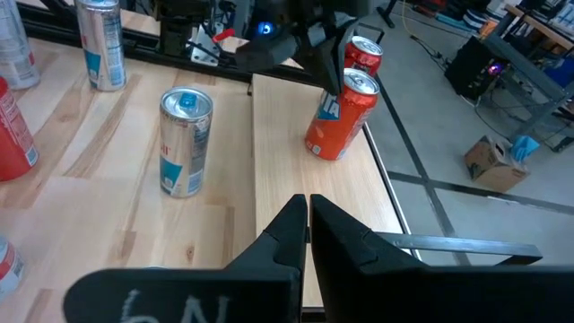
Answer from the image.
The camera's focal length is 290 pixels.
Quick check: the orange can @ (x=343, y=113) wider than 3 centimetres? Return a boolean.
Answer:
true
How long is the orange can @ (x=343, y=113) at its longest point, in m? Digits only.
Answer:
0.133
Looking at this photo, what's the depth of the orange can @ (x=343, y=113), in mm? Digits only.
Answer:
377
